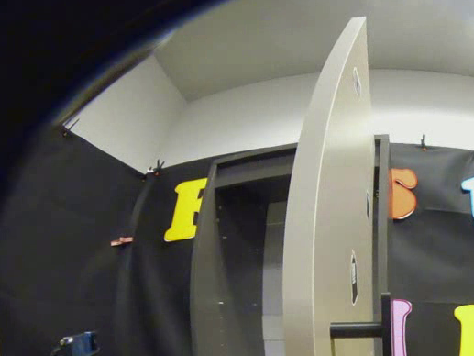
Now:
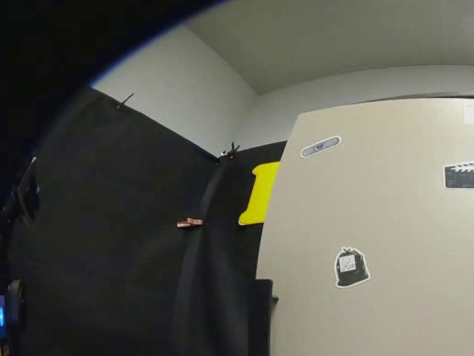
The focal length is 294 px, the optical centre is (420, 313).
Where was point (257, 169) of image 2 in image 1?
[179, 186]
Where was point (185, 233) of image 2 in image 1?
[118, 251]
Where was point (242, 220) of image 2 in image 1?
[167, 237]
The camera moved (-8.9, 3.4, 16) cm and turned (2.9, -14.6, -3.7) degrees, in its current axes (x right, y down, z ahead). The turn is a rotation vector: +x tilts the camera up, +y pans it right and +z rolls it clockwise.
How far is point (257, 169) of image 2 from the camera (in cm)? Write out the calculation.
Same point in image 1: (179, 186)
Lens distortion: too large to triangulate
Estimated depth ≈ 92.0 cm
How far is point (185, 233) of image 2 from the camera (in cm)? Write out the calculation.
Same point in image 1: (118, 251)
Lens distortion: too large to triangulate
Estimated depth ≈ 84.9 cm
